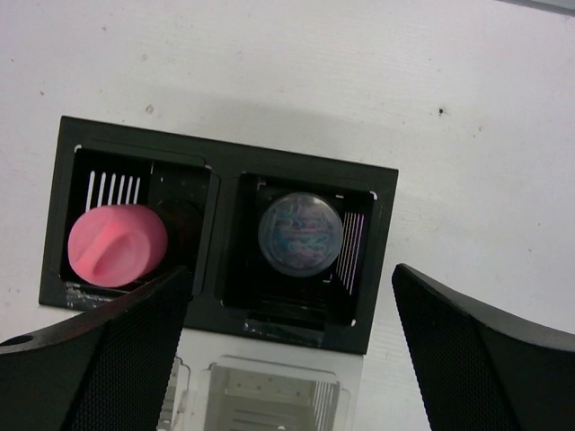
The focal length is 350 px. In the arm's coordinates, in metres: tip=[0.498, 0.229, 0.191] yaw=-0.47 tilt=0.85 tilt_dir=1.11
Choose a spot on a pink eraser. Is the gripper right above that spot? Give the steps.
Pink eraser: pixel (117, 241)
Going straight down, the gripper lands at: (293, 244)
Offset right in the picture ≈ -0.083 m
Offset up in the picture ≈ 0.007 m
Picture right, in the arm's axes = (cos(yaw), sin(yaw)) = (cos(-0.47), sin(-0.47)) = (0.892, -0.453)
Picture up, in the arm's axes = (-sin(yaw), cos(yaw)) = (0.453, 0.892)
Move = offset right · picture right + offset up · picture up = -0.083 · (0.892, -0.453) + 0.007 · (0.453, 0.892) = (-0.071, 0.044) m
Goal = tip + move = (0.498, 0.229) + (-0.071, 0.044) = (0.427, 0.273) m
Length of the move = √((-0.071)² + 0.044²) = 0.084 m
Lined up (within 0.02 m)? 0.084 ≥ 0.02, so no
